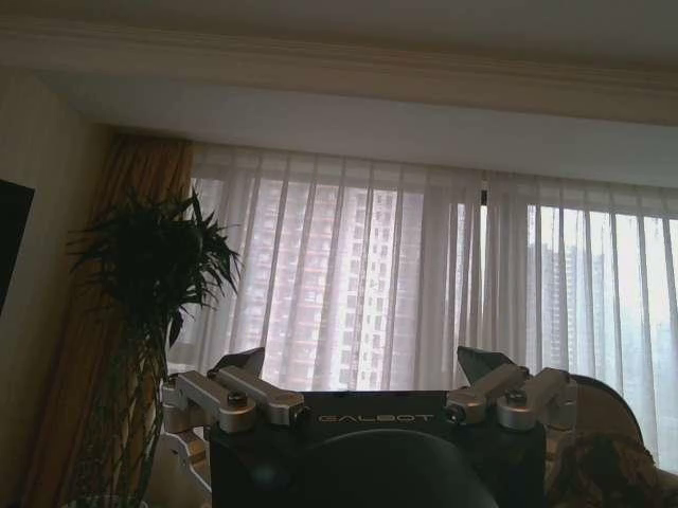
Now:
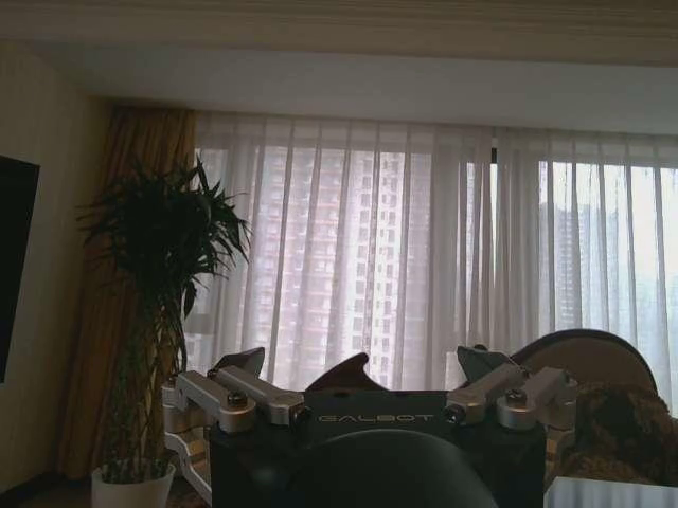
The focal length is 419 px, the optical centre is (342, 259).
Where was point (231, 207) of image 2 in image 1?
[223, 238]
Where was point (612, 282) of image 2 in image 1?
[599, 326]
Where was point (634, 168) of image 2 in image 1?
[618, 215]
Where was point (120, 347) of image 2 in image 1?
[100, 375]
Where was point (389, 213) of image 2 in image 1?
[381, 247]
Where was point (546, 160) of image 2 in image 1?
[534, 204]
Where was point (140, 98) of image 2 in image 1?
[140, 127]
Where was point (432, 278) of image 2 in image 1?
[421, 316]
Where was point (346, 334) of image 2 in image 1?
[334, 367]
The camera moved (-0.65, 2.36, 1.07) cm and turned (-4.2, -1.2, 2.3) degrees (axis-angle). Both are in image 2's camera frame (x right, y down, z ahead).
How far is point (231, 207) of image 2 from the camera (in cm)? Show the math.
In image 1: (223, 238)
Lens distortion: small
Corrected for the turn = (223, 238) rotated by (4.2, 1.2, -2.3) degrees = (230, 212)
Disparity in y = 212 - 207 = 5 px, too small to triangulate
Depth: about 207.9 cm
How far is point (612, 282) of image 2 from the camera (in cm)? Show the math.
In image 1: (599, 326)
Lens distortion: small
Corrected for the turn = (599, 326) rotated by (4.2, 1.2, -2.3) degrees = (611, 285)
Disparity in y = 285 - 282 = 3 px, too small to triangulate
Depth: about 262.3 cm
